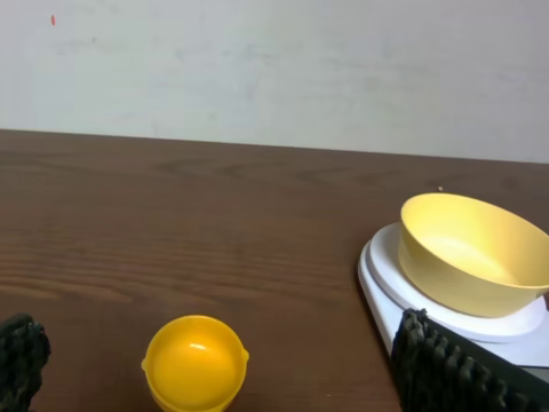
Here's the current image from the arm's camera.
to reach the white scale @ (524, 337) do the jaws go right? yes
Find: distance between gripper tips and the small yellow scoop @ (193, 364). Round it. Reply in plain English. Distance from the claw tips to the small yellow scoop @ (193, 364) is estimated at 0.19 metres.
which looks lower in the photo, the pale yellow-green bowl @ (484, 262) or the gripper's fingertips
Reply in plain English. The gripper's fingertips are lower in the photo.
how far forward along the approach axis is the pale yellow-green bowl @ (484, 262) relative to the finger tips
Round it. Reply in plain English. The approach depth from the fingertips to the pale yellow-green bowl @ (484, 262) is about 0.21 metres.
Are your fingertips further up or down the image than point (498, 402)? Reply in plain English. The fingertips are further up in the image.
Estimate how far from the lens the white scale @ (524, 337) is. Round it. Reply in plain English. From where the picture was taken, the white scale @ (524, 337) is about 0.28 metres away.
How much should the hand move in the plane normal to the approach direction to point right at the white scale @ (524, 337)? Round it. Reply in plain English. The in-plane displacement from the gripper axis to the white scale @ (524, 337) amounts to 0.23 metres right and 0.14 metres down.
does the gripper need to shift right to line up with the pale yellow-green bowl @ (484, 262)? yes
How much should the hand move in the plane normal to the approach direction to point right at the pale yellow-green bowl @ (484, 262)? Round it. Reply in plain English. The in-plane displacement from the gripper axis to the pale yellow-green bowl @ (484, 262) amounts to 0.23 metres right and 0.12 metres down.
